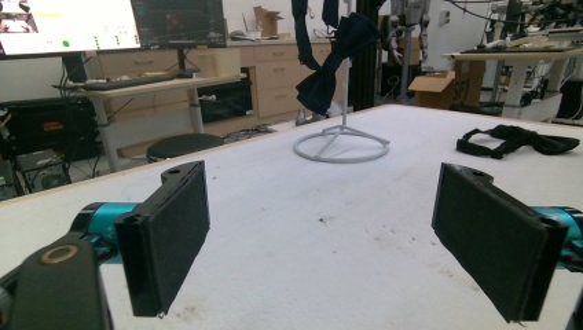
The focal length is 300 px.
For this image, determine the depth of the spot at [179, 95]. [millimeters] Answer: Somewhere near 2443 millimeters.
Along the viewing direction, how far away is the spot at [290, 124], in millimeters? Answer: It's about 3043 millimeters away.
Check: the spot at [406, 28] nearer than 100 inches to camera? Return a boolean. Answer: False
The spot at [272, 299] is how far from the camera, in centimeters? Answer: 17.5 centimeters, roughly.
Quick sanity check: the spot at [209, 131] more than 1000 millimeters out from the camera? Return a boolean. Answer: True
